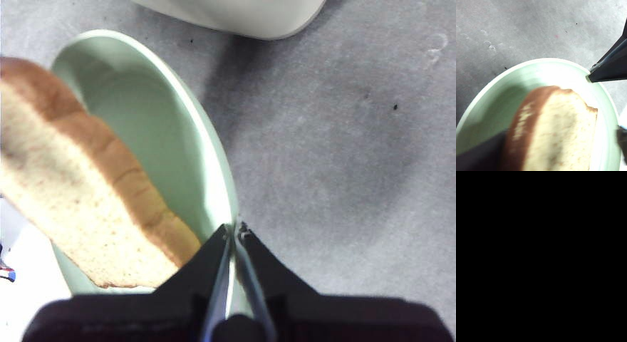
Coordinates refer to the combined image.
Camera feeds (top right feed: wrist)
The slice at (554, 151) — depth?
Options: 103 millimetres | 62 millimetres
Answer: 103 millimetres
